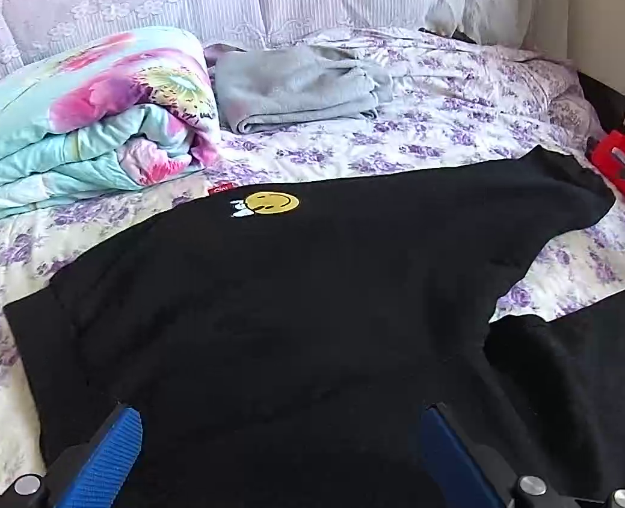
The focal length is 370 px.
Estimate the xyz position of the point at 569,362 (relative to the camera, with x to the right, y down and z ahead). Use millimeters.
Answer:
(181, 66, 203)

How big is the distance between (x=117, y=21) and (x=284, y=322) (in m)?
0.665

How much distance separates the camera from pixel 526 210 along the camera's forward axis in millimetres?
329

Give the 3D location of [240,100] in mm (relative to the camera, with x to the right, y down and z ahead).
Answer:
(-95, -216, 477)

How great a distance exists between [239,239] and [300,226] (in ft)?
0.146

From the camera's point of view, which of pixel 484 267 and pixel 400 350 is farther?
pixel 484 267

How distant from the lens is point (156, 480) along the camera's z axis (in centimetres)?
12.9

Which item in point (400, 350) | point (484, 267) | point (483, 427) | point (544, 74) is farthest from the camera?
point (544, 74)

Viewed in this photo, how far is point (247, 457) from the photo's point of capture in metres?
0.141

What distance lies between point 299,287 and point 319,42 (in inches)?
24.02

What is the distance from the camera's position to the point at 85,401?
154 millimetres

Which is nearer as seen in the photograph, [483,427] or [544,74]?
[483,427]

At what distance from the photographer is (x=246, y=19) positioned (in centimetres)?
62.2

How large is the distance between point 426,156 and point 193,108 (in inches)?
11.13

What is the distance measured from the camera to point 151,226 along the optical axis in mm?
249

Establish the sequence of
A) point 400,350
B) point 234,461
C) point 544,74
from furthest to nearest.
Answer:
1. point 544,74
2. point 400,350
3. point 234,461

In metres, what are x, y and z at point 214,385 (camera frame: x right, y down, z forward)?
(-0.048, 0.064, 0.168)

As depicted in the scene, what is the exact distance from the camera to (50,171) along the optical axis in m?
0.293

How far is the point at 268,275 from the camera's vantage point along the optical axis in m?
0.222

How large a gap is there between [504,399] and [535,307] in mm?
119

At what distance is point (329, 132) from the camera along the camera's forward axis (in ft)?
1.556

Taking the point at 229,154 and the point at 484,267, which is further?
the point at 229,154

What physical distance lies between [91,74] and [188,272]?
0.955 ft
